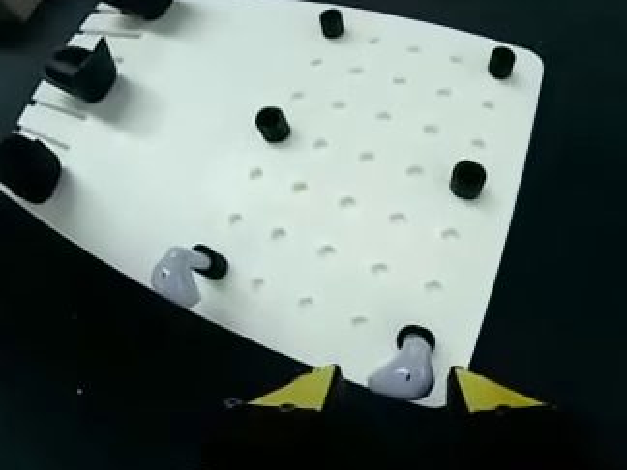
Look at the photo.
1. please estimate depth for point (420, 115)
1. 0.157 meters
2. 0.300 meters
1
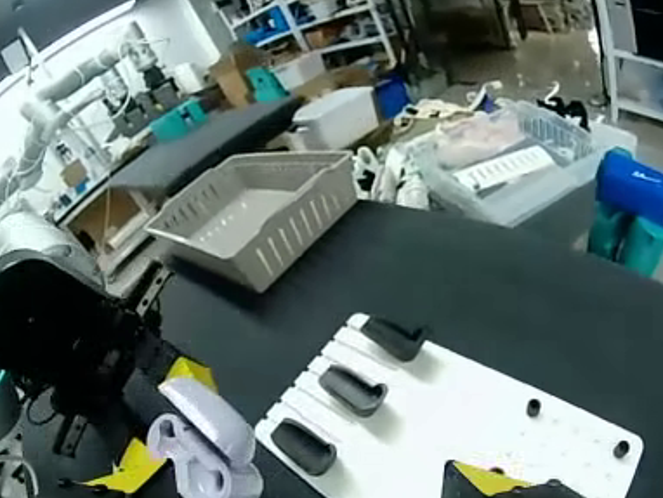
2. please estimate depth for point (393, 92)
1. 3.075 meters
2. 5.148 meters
1
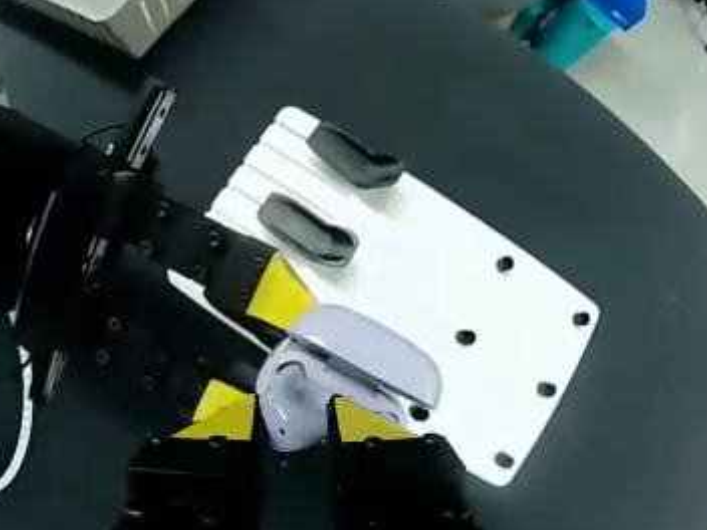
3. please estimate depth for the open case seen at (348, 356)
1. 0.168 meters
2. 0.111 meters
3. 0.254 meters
2
